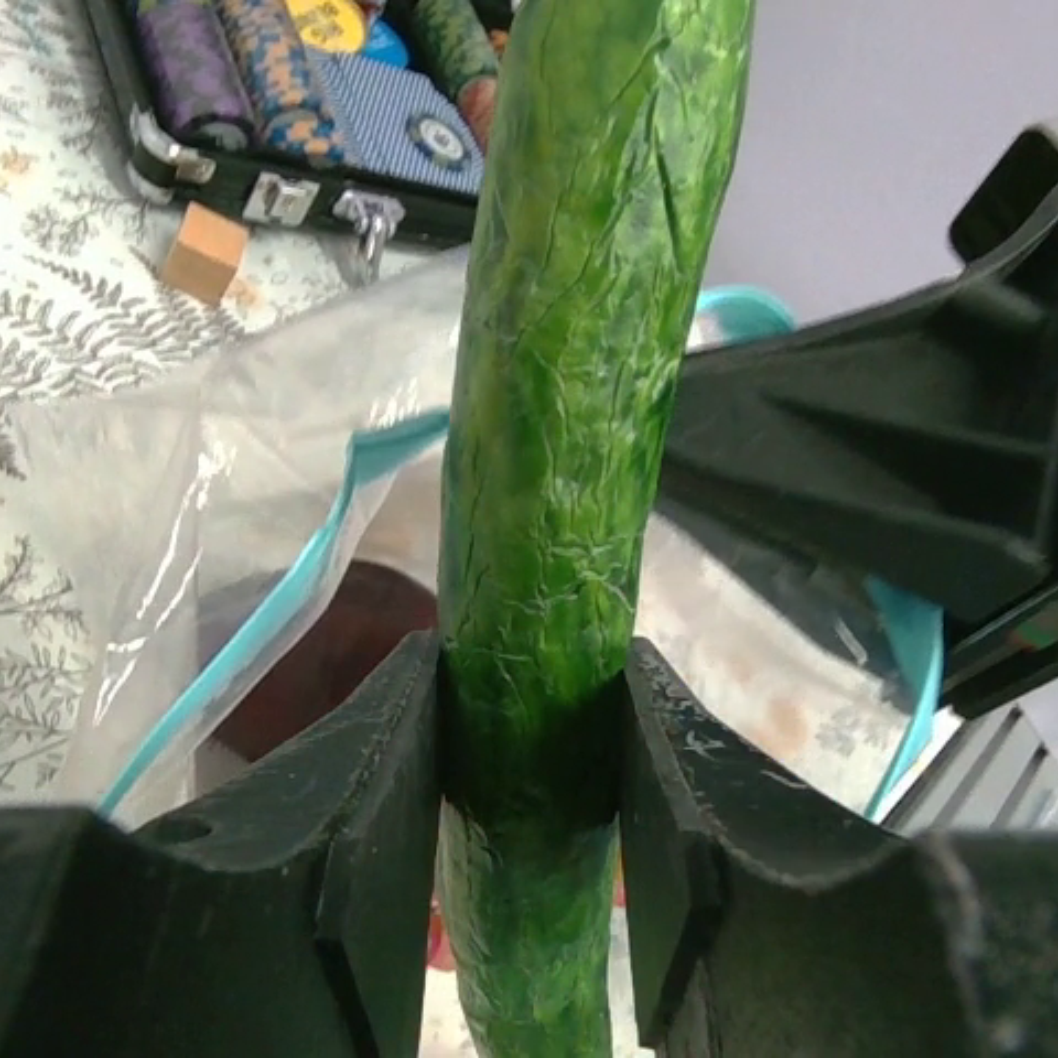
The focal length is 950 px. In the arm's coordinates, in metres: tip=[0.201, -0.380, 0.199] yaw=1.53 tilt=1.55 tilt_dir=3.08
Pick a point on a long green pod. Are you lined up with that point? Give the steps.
Long green pod: at (585, 378)
Going straight down, the gripper lands at: (147, 933)
Gap right in the picture ~ -0.028 m (measured in the arm's xy plane; from this camera angle, the point appears right of the landing spot)
Gap up in the picture ~ 0.002 m
Picture right, in the arm's axes = (cos(yaw), sin(yaw)) = (cos(1.53), sin(1.53)) = (0.041, 0.999)
Picture up, in the arm's axes = (-sin(yaw), cos(yaw)) = (-0.999, 0.041)
Move = gap right * picture right + gap up * picture up = -0.028 * (0.041, 0.999) + 0.002 * (-0.999, 0.041) = (-0.003, -0.028) m
Goal = tip + move = (0.201, -0.380) + (-0.003, -0.028) = (0.198, -0.408) m
Distance to move = sqrt((-0.003)**2 + (-0.028)**2) = 0.028 m
Lined up (within 0.02 m)? 0.028 >= 0.02, so no
